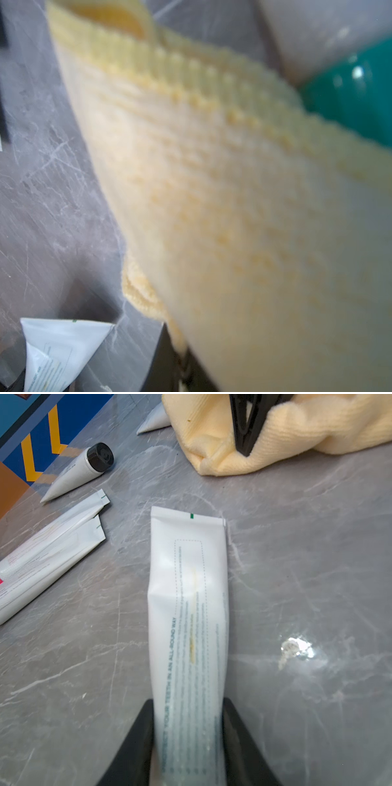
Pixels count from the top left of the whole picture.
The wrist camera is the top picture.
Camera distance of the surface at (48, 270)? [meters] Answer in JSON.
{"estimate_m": 0.161}
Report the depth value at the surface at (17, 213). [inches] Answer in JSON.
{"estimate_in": 6.2}
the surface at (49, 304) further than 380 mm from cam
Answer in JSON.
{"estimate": false}
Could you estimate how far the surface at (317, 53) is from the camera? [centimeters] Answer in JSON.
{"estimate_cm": 6.0}
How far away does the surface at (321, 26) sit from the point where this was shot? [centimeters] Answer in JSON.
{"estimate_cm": 5.8}
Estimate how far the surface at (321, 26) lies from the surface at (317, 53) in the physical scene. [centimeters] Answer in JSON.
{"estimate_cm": 0.6}
